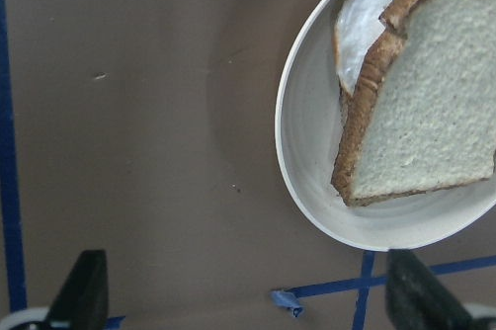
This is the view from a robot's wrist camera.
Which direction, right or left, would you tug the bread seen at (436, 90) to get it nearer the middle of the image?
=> left
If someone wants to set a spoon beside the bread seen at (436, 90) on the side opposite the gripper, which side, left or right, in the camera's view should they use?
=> right
